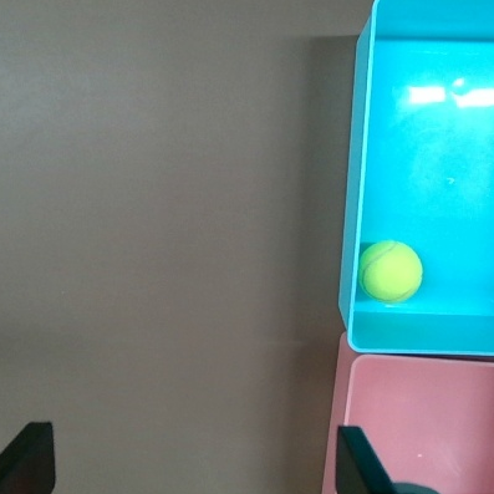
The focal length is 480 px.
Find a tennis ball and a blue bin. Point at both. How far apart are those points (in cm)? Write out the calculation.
Tennis ball: at (391, 270), depth ≈ 48.3 cm
Blue bin: at (477, 334), depth ≈ 49.4 cm
Offset across the image ≈ 11.4 cm
Depth offset = 49.4 - 48.3 = 1.1 cm
Total distance = √(offset across the image² + depth offset²) = √(11.4² + 1.1²) = 11.5 cm
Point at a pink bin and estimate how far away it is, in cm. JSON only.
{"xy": [477, 446], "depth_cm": 58.1}
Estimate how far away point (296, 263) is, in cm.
54.5
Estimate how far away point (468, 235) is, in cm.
53.5
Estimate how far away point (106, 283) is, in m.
0.56
